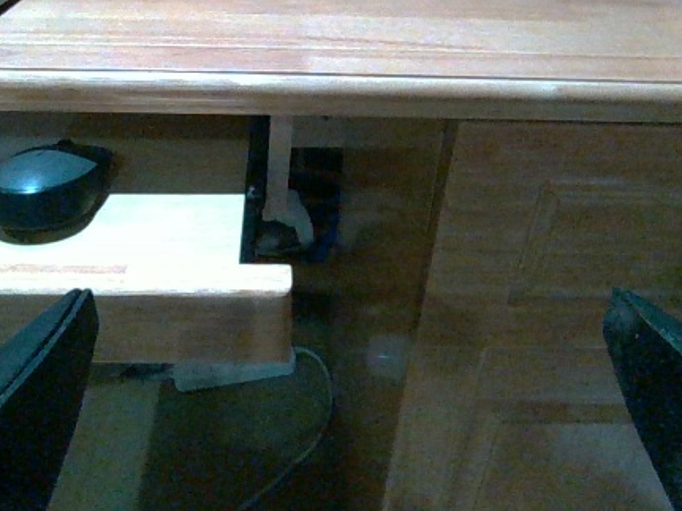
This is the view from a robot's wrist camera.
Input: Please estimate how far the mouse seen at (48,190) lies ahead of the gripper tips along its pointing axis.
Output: Roughly 20.7 centimeters
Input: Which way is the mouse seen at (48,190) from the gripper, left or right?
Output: Left
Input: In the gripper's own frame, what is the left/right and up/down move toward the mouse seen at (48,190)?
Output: 13.5 centimeters to the left; 10.9 centimeters down
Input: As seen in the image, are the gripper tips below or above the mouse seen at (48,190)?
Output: Below
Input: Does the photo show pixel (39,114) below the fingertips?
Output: No
